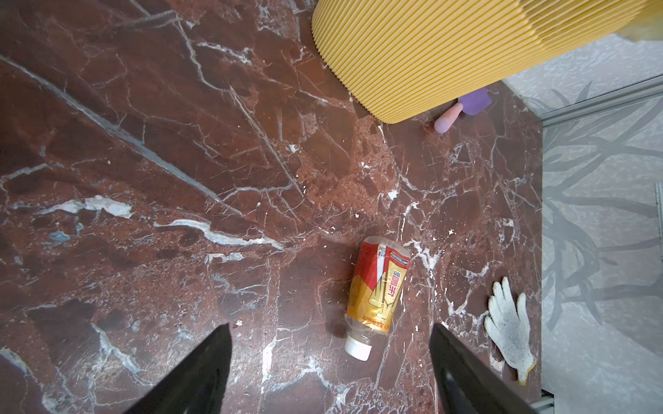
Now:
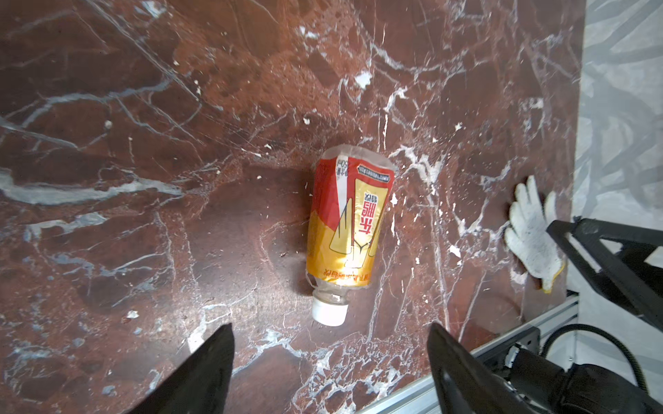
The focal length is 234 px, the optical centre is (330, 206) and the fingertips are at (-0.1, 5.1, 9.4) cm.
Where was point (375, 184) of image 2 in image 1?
[400, 265]
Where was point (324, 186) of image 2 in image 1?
[367, 260]
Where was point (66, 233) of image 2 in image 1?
[223, 262]
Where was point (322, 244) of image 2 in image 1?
[363, 298]
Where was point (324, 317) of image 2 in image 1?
[356, 352]
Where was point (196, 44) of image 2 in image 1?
[308, 167]
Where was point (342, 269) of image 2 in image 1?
[375, 318]
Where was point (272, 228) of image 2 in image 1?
[326, 282]
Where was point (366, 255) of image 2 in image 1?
[390, 311]
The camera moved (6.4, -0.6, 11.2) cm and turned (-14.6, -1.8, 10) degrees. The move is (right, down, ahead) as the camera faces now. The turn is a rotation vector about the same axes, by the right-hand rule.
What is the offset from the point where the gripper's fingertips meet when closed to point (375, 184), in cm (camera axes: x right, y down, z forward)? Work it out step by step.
Match in image 1: (400, 265)
Lens distortion: small
Corrected for the turn = (400, 265) rotated by (14.6, 1.8, -10) degrees = (410, 191)
Parallax in x = 410 - 375 = 35 px
Pixels from centre = 410 - 330 = 80 px
Depth = (focal length * move right - pixels from centre * move ahead) / parallax = (234 * 6.4 - 80 * 11.2) / 35 = (1497.6 - 896) / 35 = 601.6 / 35 = 17.2 cm
Right of the camera = (x - centre x) * depth / focal length = (375 - 330) * 17.2 / 234 = 3.3 cm
Down from the camera = (y - centre y) * depth / focal length = (184 - 206) * 17.2 / 234 = -1.6 cm
Offset = (right, down, depth) - fingertips = (3.3, -1.6, 17.2) - (-0.1, 5.1, 9.4) = (3.4, -6.7, 7.8) cm
Between the fingers? no
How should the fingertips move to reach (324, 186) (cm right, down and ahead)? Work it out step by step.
Match in image 1: (367, 260)
Lens distortion: small
Corrected for the turn = (367, 260) rotated by (14.6, 1.8, -10) degrees = (377, 192)
Parallax in x = 377 - 324 = 53 px
Pixels from centre = 377 - 330 = 47 px
Depth = (focal length * move right - pixels from centre * move ahead) / parallax = (234 * 6.4 - 47 * 11.2) / 53 = (1497.6 - 526.4) / 53 = 971.2 / 53 = 18.3 cm
Right of the camera = (x - centre x) * depth / focal length = (324 - 330) * 18.3 / 234 = -0.5 cm
Down from the camera = (y - centre y) * depth / focal length = (186 - 206) * 18.3 / 234 = -1.6 cm
Offset = (right, down, depth) - fingertips = (-0.5, -1.6, 18.3) - (-0.1, 5.1, 9.4) = (-0.4, -6.7, 8.9) cm
Between the fingers? no
